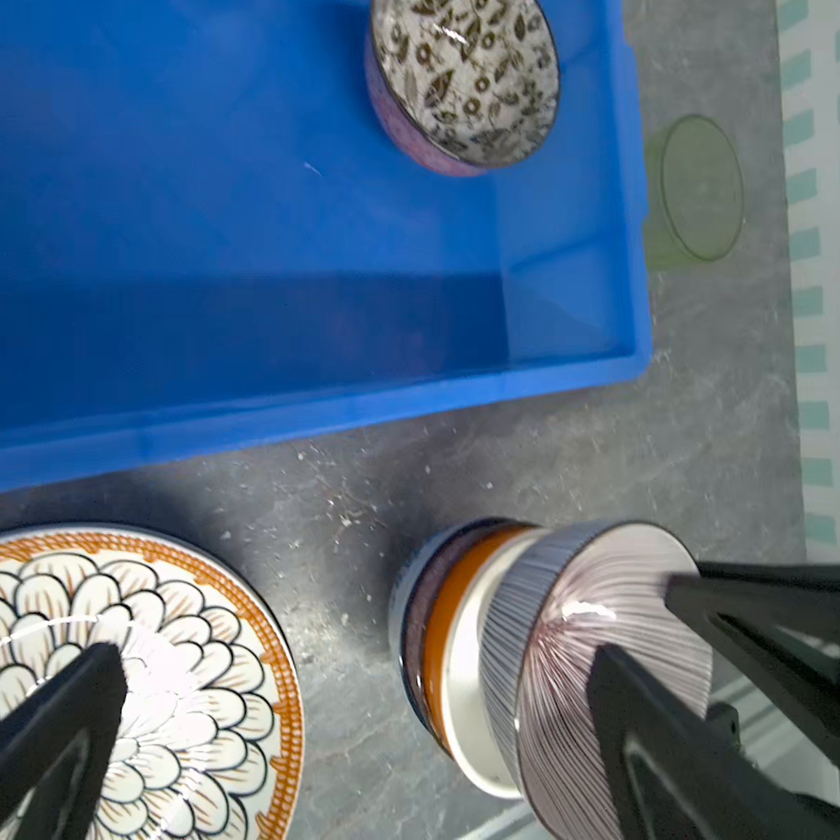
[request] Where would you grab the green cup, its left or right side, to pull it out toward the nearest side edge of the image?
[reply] right
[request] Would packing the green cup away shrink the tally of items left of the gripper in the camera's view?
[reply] no
